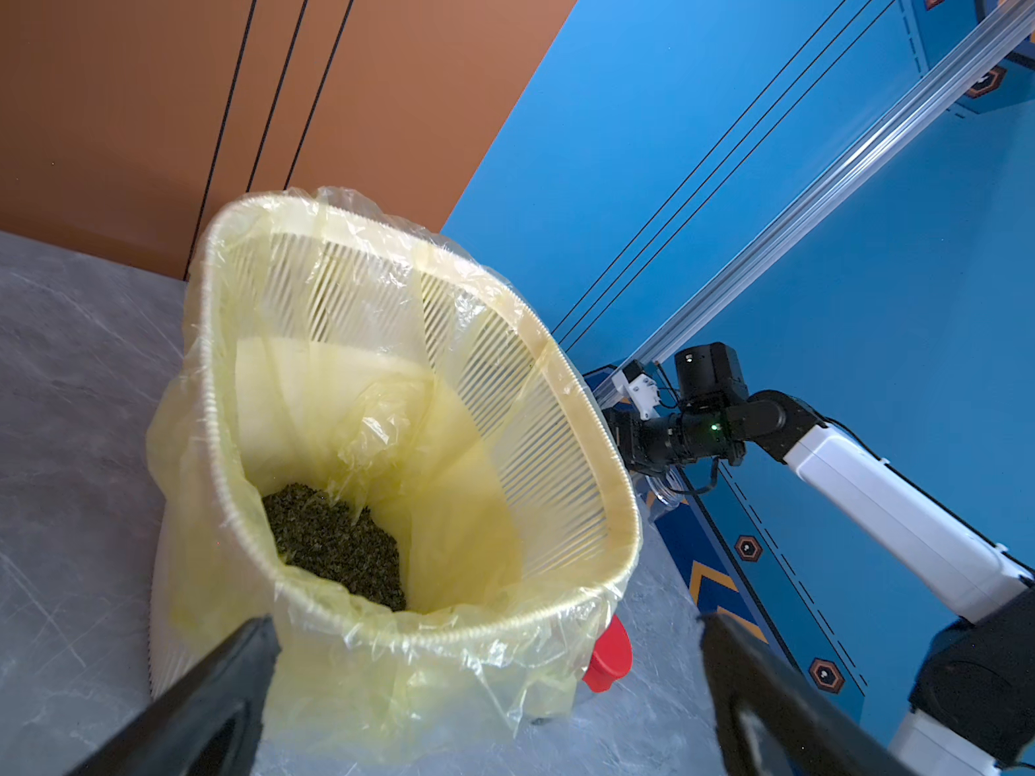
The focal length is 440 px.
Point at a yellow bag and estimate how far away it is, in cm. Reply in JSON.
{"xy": [376, 377], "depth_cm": 38.4}
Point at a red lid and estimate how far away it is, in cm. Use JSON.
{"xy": [614, 652], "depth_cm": 41.5}
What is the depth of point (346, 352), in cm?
35.6
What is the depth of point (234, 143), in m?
0.486
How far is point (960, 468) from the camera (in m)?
0.623
